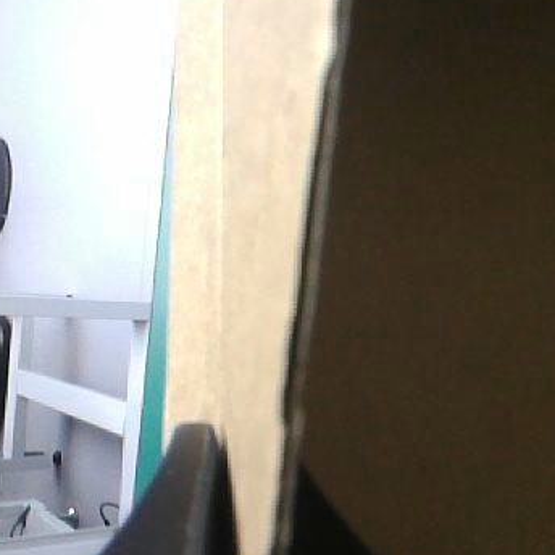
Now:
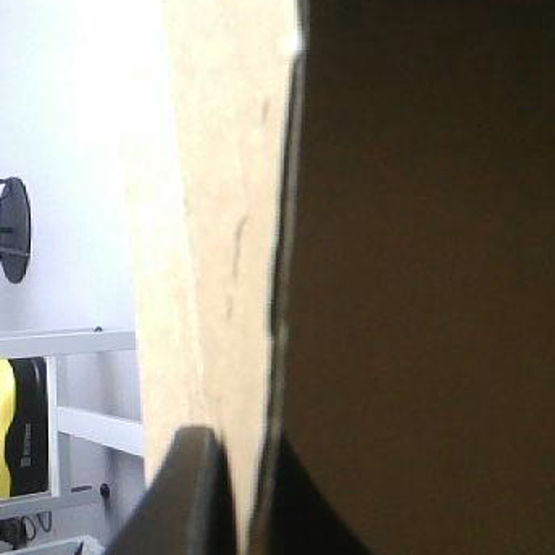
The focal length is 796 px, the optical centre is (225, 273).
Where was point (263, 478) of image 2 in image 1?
on the gripper
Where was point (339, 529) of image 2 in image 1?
on the gripper
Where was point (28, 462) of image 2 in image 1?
out of view
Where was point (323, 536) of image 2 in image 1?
on the gripper
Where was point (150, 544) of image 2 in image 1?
on the gripper
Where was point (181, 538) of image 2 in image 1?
on the gripper
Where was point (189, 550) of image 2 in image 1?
on the gripper
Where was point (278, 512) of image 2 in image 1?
on the gripper
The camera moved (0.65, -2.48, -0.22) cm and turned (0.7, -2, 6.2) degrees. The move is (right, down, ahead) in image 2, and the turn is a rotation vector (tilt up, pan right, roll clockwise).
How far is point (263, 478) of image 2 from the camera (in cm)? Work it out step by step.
Same point in image 1: it moves with the camera, so can't triangulate
Depth ≈ 9.0 cm
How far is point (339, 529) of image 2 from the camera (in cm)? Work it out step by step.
Same point in image 1: it moves with the camera, so can't triangulate
Depth ≈ 8.6 cm
